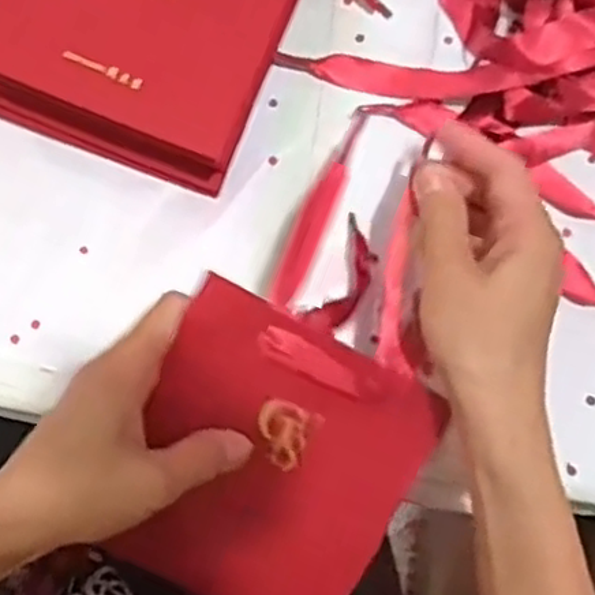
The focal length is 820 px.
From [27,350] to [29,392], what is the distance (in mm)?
23

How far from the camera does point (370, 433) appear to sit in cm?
40.1

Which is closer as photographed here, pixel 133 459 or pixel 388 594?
pixel 133 459

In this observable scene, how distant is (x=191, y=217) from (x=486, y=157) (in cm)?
15.9

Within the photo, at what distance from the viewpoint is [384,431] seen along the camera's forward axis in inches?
15.83

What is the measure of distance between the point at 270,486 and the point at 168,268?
0.130m

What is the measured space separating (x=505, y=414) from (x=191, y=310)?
141 millimetres

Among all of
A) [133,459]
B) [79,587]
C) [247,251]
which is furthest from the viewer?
[79,587]

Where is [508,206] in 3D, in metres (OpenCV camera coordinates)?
(0.095, -0.042, 0.387)

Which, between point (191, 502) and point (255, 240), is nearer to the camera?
point (191, 502)

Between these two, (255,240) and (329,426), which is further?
(255,240)

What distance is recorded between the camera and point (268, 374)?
38.3 cm

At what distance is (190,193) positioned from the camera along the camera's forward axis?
457 millimetres

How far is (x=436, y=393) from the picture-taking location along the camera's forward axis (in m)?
0.404

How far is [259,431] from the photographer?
392 mm

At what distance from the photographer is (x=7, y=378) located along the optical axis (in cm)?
43.3

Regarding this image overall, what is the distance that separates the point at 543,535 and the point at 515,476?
25 mm

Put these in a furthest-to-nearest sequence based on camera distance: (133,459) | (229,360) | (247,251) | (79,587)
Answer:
(79,587) → (247,251) → (229,360) → (133,459)

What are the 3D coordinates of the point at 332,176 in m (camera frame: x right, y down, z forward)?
(0.017, -0.059, 0.405)

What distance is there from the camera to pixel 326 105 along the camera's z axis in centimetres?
47.0

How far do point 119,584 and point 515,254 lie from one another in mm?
328

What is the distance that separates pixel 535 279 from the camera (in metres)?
0.370

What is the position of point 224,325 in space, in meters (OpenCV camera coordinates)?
(-0.033, 0.013, 0.375)
